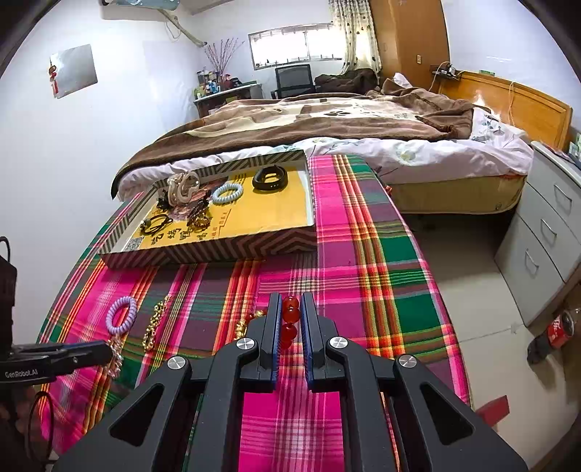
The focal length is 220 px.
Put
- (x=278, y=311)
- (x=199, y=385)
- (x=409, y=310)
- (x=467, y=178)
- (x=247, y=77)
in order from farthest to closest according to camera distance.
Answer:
1. (x=247, y=77)
2. (x=467, y=178)
3. (x=409, y=310)
4. (x=278, y=311)
5. (x=199, y=385)

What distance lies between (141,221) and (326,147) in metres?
0.524

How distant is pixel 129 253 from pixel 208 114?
2710 mm

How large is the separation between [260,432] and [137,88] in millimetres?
2253

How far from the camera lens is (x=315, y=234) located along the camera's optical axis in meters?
0.221

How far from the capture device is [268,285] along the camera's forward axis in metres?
0.213

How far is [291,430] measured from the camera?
11.3 centimetres

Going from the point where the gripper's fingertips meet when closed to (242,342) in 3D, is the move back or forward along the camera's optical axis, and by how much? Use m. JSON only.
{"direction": "back", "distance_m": 0.051}

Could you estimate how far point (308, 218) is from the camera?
0.280 metres

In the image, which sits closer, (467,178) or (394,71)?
(467,178)

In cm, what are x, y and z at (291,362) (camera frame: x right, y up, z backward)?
(0.2, -9.0, -15.3)

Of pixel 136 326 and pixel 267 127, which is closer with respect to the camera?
pixel 136 326

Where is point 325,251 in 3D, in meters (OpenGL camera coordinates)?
(0.039, -0.008, -0.234)

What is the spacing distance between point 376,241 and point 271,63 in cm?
296.5

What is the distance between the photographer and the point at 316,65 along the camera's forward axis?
80.87 inches

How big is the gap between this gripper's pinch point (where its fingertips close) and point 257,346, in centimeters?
5.4

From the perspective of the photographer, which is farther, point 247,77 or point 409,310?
point 247,77

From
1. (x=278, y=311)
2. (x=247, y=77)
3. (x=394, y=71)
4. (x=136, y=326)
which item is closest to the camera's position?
(x=278, y=311)

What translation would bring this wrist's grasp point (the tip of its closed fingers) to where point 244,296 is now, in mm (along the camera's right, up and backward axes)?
(-43, -14, -77)

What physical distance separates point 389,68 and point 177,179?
2.429 meters

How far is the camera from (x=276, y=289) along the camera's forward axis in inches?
8.18

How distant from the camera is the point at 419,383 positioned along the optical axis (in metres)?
0.051

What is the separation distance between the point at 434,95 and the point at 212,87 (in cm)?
236.5

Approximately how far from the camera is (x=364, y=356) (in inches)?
2.73

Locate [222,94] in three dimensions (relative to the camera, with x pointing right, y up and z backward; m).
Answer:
(-0.787, 1.785, -2.155)

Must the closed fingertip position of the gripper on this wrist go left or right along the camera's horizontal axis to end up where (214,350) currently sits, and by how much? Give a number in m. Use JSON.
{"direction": "left", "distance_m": 0.064}

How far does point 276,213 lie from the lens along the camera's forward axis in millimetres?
297
